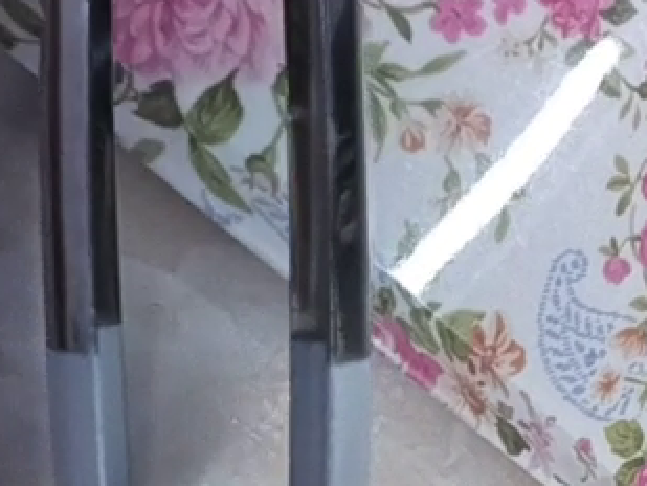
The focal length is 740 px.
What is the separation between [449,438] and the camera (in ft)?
0.449

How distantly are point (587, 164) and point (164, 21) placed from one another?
0.079 m

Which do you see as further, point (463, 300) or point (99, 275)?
point (463, 300)

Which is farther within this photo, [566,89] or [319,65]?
[566,89]

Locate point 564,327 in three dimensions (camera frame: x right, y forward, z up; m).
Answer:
(0.046, 0.136, -0.016)

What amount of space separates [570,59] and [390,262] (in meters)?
0.049

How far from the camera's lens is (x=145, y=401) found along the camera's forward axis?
0.387 ft

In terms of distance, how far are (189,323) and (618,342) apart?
0.085m

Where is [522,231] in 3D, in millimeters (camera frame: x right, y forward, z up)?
(36, 130, 2)

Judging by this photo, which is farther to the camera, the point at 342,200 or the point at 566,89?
the point at 566,89

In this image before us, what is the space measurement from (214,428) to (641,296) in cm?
8.7

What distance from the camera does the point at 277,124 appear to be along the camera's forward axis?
0.372 feet

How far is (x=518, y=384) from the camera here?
0.446ft

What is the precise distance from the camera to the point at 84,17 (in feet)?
0.187

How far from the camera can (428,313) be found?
0.127 m

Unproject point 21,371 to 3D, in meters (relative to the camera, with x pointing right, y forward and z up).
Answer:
(-0.048, 0.111, -0.021)

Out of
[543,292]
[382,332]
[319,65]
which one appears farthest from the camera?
[543,292]

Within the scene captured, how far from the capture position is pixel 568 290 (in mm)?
135

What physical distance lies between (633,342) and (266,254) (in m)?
0.084

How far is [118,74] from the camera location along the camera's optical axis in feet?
0.330

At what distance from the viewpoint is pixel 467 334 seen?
130 mm

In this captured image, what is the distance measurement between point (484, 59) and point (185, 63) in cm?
5.0

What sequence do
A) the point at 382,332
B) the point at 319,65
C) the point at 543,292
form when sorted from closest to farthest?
the point at 319,65, the point at 382,332, the point at 543,292
